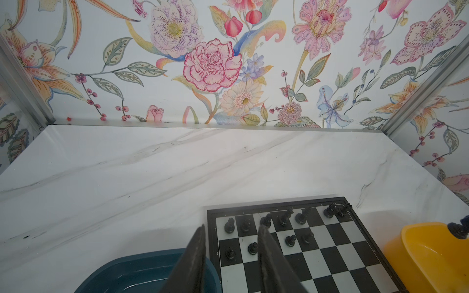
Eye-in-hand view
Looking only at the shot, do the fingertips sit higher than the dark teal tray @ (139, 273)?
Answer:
yes
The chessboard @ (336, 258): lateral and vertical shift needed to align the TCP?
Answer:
right 18.3 cm; down 21.0 cm
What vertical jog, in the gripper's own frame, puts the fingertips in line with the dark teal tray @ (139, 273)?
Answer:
down 16.7 cm
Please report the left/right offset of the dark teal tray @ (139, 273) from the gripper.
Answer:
left 12.8 cm
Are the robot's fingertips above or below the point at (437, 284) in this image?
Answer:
above
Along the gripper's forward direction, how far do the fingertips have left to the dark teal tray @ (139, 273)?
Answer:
around 6.9 cm
